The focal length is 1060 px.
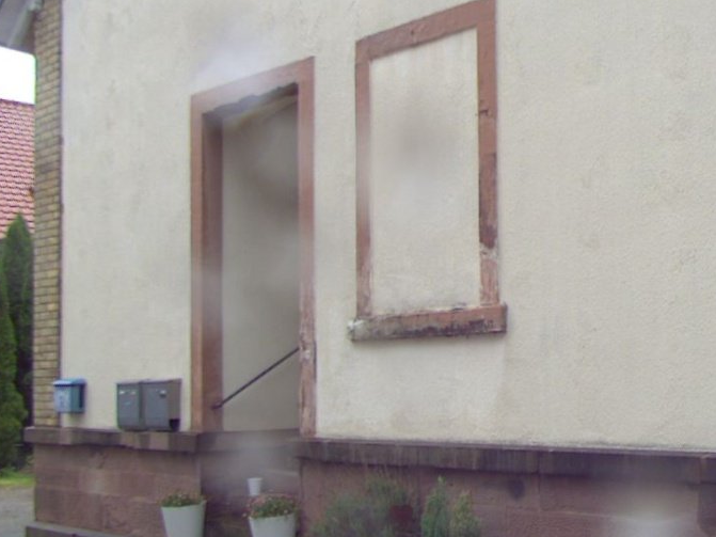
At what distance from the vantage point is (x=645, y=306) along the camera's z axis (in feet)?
18.8

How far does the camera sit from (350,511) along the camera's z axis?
21.7ft

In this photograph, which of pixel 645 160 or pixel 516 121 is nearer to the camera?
pixel 645 160

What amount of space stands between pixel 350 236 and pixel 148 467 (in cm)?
316

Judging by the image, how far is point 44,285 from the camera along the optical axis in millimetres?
11150

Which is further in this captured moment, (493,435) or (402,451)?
(402,451)

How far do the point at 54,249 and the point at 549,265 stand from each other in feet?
20.6

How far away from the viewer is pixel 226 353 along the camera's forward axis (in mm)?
9197

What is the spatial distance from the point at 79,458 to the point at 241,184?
124 inches

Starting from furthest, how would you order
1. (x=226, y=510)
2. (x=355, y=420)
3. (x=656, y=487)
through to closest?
1. (x=226, y=510)
2. (x=355, y=420)
3. (x=656, y=487)

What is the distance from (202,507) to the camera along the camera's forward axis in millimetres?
8640

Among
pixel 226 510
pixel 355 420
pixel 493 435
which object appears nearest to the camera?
pixel 493 435

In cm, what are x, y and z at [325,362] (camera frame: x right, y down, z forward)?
(-22, 66, 782)

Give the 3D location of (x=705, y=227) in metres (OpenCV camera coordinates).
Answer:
(1.85, -0.21, 5.46)

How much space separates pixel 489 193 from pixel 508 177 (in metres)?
0.16

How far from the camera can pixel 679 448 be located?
5402 millimetres

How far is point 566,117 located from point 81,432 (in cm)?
599

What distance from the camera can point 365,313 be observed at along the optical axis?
24.4 feet

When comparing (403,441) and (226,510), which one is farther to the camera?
(226,510)

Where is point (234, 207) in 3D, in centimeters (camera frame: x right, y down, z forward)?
(-102, -49, 938)

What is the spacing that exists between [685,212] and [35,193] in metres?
7.63

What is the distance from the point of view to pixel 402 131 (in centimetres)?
733

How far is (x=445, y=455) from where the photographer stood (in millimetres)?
6684
